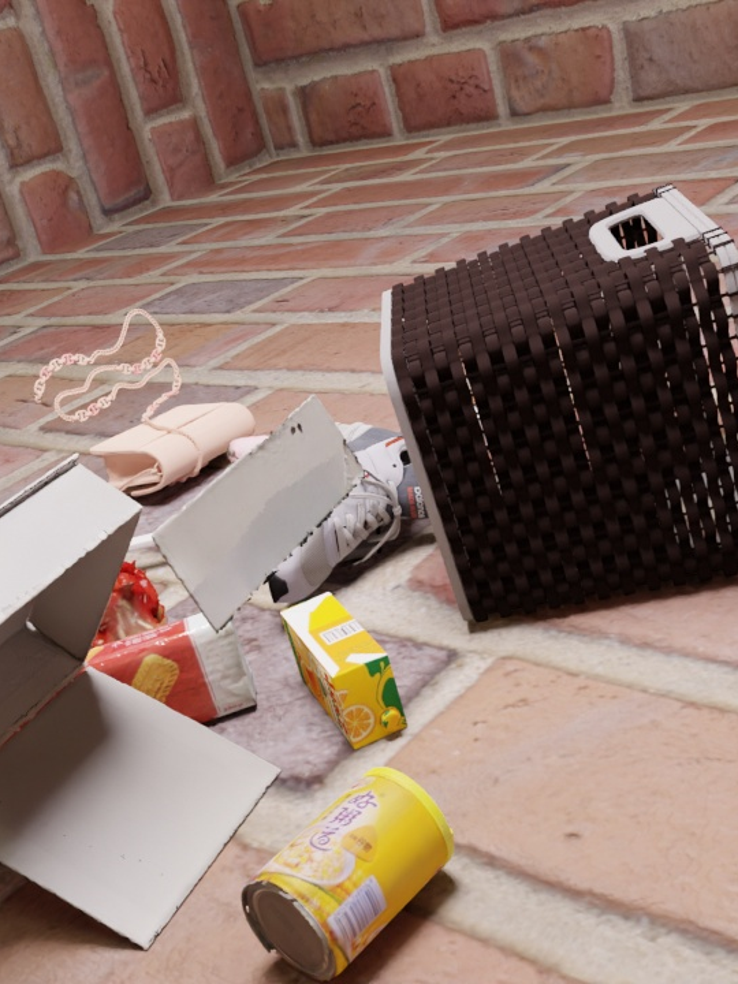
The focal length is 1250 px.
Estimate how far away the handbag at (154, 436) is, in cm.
135.8
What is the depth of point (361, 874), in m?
0.640
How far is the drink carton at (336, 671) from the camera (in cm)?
87.5
